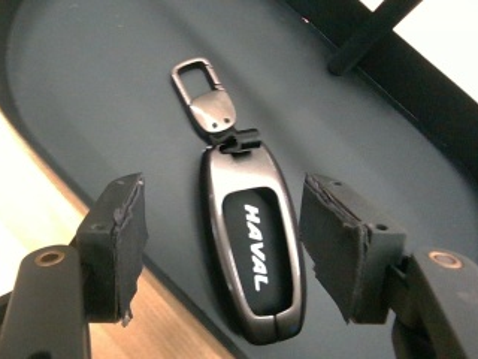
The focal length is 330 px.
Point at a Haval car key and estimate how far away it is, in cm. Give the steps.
Location: (251, 211)
Opposite edges: (214, 72), (282, 338)
Apparent span = sqrt((282 - 214)**2 + (338 - 72)**2) = 275 px
Physical span ~ 13.1 cm
Depth = focal length * physical span / apparent span = 330 * 13.1 / 275 = 15.7 cm
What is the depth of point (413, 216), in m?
0.164
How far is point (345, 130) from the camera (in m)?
0.171
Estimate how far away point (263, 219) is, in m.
0.143
